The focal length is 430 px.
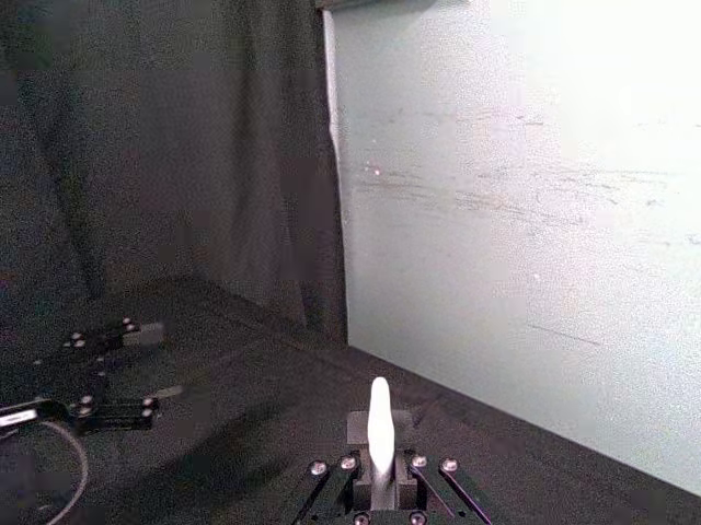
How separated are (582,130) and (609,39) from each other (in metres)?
0.114

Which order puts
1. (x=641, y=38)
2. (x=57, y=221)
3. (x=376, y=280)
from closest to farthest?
(x=641, y=38), (x=57, y=221), (x=376, y=280)

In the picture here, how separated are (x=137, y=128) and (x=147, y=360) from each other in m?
0.402

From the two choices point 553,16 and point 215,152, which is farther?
point 215,152

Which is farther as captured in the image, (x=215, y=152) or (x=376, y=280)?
(x=376, y=280)

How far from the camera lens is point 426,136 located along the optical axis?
2.494 ft

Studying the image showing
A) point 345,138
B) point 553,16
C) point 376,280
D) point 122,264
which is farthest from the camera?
point 376,280

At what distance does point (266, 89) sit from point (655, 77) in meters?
0.611

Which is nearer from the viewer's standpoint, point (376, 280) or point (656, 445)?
point (656, 445)

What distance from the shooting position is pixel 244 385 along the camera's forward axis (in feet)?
1.735

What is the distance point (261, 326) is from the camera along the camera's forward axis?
2.144ft

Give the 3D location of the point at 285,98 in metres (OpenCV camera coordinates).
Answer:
(-0.124, -0.314, 0.821)

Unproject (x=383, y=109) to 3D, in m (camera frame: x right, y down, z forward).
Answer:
(0.063, -0.285, 0.801)

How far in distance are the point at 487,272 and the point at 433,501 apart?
0.687 metres

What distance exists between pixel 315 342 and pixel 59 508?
12.89 inches

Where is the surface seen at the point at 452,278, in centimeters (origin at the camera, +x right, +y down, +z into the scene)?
(19.5, 2.9, 81.8)

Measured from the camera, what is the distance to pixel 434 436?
437 millimetres

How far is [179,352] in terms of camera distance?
23.70 inches

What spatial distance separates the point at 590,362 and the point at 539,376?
9.7 centimetres

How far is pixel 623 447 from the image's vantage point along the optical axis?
0.705m

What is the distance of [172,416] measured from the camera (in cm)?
48.2

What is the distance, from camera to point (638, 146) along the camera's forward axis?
1.853ft

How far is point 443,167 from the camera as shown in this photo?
75.8 cm
